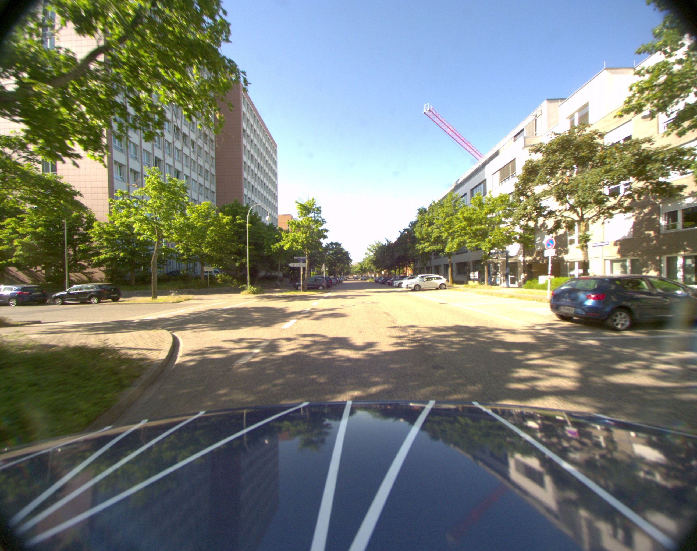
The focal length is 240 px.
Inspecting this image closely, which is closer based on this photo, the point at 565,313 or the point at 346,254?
the point at 565,313

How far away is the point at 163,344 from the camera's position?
616 cm

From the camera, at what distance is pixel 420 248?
98.6ft

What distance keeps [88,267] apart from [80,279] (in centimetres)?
532

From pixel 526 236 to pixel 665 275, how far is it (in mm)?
8016

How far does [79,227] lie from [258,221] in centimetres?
1540

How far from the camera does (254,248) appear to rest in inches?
1119

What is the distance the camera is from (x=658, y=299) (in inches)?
247

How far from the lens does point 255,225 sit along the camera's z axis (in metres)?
29.3

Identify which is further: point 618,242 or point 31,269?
point 31,269

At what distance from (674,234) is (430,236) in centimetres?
2050

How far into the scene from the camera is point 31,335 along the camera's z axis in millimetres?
7471

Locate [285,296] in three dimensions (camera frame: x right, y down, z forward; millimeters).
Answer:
(-5351, 1533, 20530)

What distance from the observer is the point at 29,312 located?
14564mm

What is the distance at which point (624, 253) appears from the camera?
628 inches

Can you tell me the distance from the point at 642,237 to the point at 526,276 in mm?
10299

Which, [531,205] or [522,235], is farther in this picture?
[522,235]

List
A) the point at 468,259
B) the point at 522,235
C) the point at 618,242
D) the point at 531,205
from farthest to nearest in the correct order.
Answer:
the point at 468,259 > the point at 522,235 > the point at 618,242 > the point at 531,205

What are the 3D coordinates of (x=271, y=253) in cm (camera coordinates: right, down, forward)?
(-885, -279, 2785)

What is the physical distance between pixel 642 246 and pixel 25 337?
1130 inches

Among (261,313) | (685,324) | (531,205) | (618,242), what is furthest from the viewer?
(618,242)

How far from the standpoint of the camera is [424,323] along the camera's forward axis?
8364 millimetres

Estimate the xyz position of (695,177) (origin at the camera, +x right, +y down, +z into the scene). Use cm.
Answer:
(1031, -300, 730)
